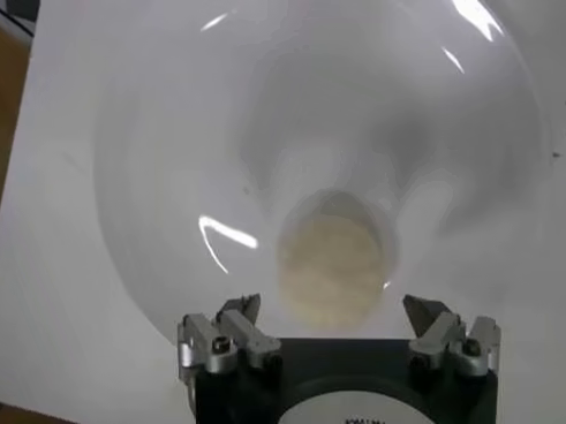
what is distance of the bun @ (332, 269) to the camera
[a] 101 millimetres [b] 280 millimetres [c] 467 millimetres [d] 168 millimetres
b
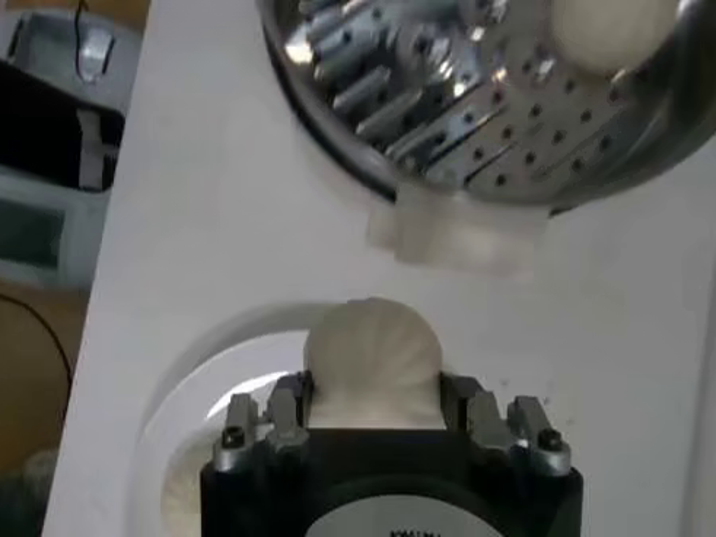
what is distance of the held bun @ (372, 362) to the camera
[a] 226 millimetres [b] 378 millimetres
a
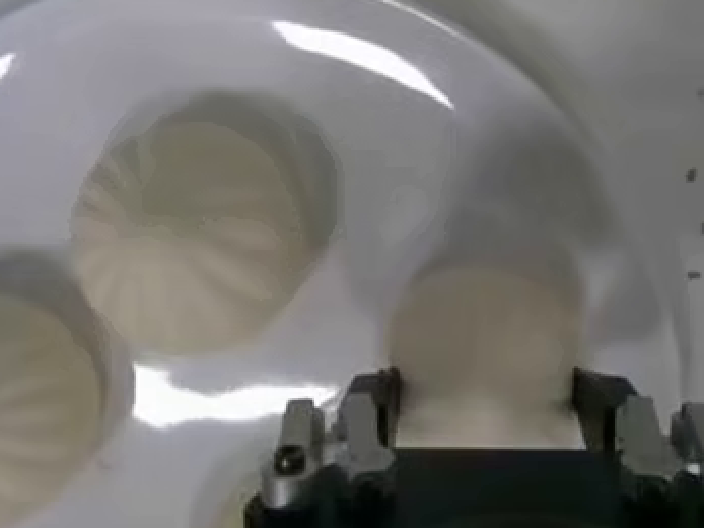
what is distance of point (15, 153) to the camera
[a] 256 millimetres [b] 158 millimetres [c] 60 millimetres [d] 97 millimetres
a
